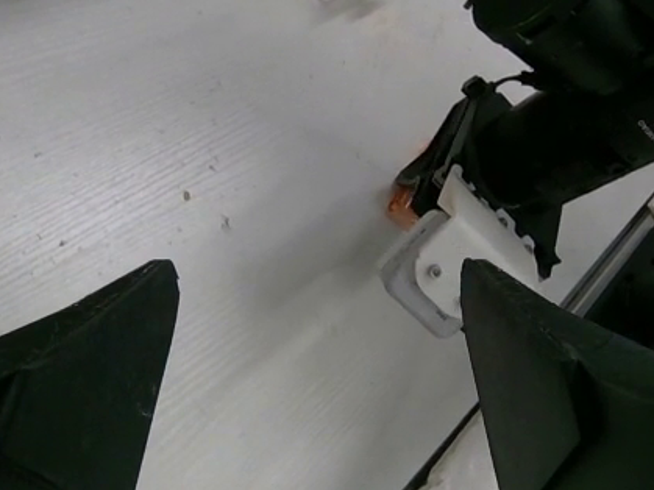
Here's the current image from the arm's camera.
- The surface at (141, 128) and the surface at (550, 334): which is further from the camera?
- The surface at (141, 128).
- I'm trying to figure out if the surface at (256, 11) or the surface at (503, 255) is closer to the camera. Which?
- The surface at (503, 255).
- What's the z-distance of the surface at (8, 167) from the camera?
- Around 11.9 inches.
